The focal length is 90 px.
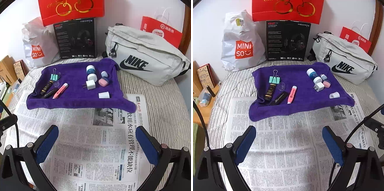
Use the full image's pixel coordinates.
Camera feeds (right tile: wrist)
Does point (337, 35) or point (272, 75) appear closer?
point (272, 75)

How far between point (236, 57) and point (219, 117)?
10.56 inches

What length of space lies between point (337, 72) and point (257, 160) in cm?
50.9

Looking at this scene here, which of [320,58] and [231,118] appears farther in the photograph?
[320,58]

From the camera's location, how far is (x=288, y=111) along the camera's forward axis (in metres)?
0.273

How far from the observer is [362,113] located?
0.293 m

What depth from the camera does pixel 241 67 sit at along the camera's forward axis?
0.399 metres

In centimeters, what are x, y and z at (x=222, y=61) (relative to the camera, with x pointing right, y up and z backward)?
(-35.0, 18.9, -36.1)

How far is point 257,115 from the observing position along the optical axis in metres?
0.252

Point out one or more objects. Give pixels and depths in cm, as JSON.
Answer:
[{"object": "pink highlighter", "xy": [292, 94], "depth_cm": 31.2}, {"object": "Nike bag", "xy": [346, 61], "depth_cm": 36.5}, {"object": "black bar", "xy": [278, 98], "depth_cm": 30.0}, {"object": "white charger", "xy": [319, 86], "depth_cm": 33.0}, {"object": "Miniso bag", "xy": [239, 43], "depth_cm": 30.3}, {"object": "mint binder clip", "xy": [274, 79], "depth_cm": 35.4}]

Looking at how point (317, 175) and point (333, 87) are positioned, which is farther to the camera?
point (333, 87)

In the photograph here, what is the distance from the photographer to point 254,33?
28.3 centimetres

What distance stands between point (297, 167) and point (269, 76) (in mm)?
347

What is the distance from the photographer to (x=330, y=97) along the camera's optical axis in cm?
32.3

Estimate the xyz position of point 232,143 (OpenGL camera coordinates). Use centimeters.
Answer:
(-5.5, -4.5, -6.5)

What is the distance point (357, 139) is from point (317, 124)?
6.96 inches

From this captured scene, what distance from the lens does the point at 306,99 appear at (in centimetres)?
31.7

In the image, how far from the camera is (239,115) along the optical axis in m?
0.264
